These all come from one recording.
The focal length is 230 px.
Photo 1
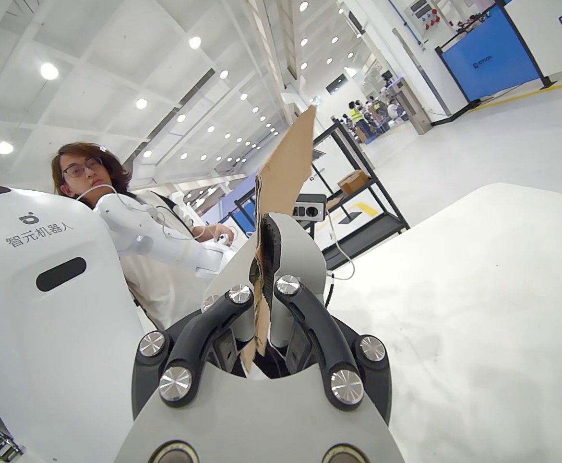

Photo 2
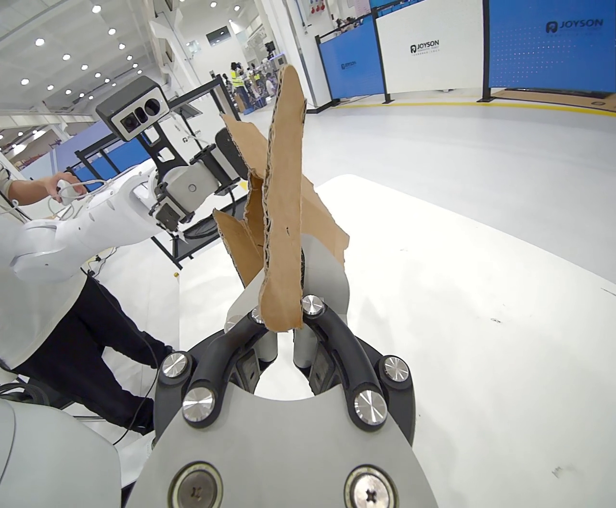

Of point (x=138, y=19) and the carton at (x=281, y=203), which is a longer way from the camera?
point (x=138, y=19)
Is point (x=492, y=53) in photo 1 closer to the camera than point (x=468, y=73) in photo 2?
No
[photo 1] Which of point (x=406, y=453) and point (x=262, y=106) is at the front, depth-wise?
point (x=406, y=453)
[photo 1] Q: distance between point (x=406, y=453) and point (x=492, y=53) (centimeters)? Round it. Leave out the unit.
430
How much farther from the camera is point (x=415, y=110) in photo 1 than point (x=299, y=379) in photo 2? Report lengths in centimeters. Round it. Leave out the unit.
384
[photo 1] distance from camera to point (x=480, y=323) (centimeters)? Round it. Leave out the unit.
32
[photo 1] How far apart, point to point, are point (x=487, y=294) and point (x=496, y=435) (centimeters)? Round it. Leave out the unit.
20
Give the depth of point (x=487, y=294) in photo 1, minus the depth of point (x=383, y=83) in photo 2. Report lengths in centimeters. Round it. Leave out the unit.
-282
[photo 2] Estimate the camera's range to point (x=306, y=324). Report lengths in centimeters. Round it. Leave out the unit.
9
